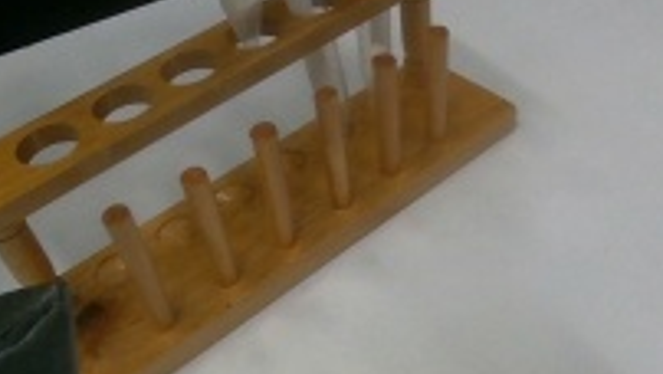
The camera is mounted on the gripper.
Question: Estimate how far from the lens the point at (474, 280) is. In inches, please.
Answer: It's 11.5 inches away.

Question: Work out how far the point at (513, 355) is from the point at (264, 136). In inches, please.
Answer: Somewhere around 4.8 inches.

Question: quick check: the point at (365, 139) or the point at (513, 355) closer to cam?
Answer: Closer: the point at (513, 355)

